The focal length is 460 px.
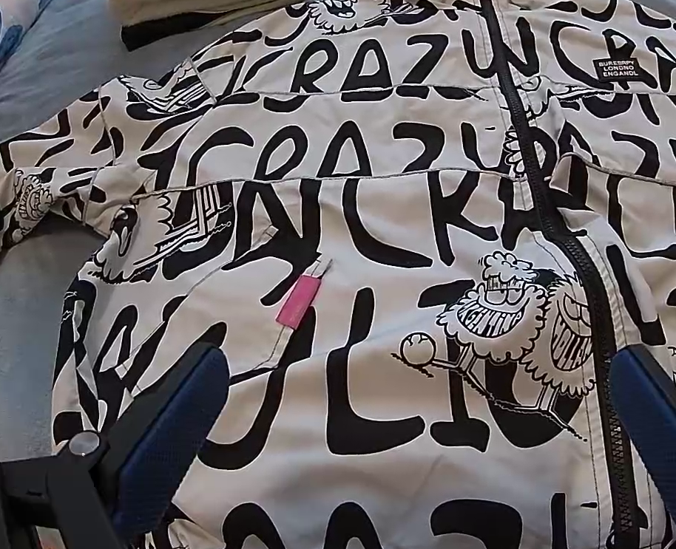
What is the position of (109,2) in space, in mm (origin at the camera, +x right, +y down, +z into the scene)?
(-291, -306, 425)

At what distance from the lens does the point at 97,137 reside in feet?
1.215

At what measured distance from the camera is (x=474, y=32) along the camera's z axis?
32.3 centimetres

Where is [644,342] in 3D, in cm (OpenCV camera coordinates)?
(12.3, 3.2, 15.5)

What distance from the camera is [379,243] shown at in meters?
0.237

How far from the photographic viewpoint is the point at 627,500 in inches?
5.20

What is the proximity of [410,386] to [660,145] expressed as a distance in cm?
22.3

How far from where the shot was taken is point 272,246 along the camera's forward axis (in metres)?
0.250

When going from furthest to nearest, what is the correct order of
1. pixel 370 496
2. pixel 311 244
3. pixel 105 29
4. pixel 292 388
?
pixel 105 29 → pixel 311 244 → pixel 292 388 → pixel 370 496

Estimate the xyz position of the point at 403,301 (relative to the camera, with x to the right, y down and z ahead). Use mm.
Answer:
(30, 13, 207)

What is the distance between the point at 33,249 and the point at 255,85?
0.778 feet

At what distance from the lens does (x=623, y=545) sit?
0.124 meters

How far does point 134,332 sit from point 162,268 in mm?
43

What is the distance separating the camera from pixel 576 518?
136 millimetres

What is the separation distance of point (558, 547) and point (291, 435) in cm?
11.4

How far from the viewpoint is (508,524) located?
142 millimetres

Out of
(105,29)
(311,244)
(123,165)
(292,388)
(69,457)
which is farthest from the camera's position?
(105,29)

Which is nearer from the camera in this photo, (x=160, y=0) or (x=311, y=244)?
(x=311, y=244)

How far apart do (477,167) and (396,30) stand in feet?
0.561

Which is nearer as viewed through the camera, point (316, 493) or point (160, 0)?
point (316, 493)

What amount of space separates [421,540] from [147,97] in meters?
0.401

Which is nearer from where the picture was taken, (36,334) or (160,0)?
(36,334)

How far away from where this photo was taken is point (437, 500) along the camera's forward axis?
0.152 meters
